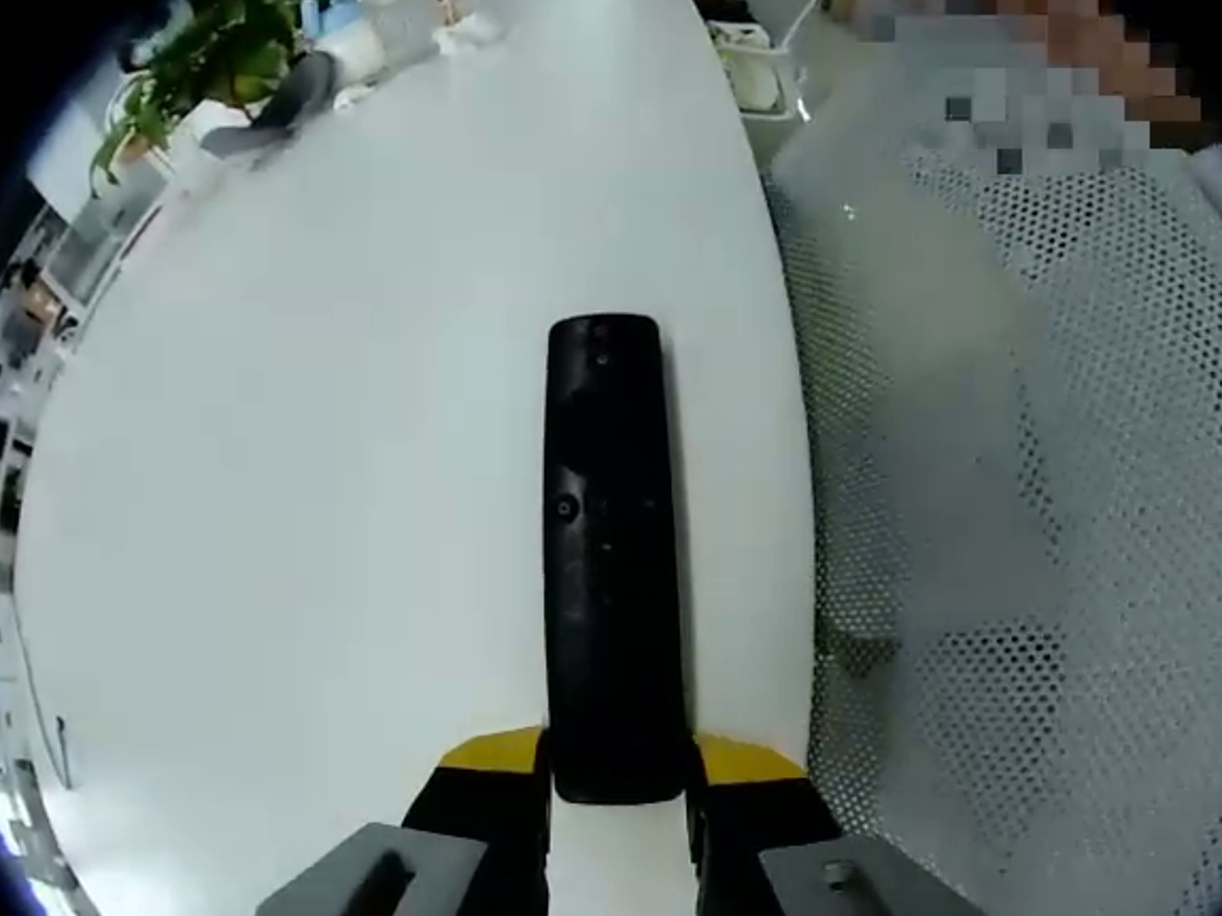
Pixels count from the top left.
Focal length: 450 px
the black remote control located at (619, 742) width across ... 3.3 cm
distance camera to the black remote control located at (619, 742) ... 10.2 cm
